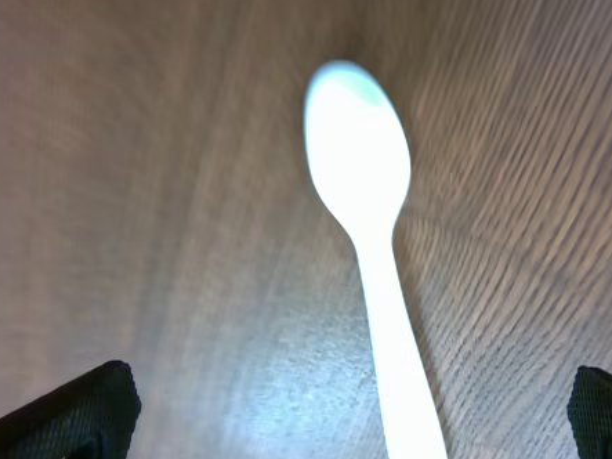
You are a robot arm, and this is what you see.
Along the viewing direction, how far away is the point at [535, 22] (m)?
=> 0.129 m
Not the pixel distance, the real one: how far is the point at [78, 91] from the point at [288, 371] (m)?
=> 0.141 m
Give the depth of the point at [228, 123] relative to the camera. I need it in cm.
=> 17.0 cm
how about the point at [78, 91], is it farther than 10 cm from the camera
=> yes
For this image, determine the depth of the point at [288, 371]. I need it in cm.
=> 18.7 cm
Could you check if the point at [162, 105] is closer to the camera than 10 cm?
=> no
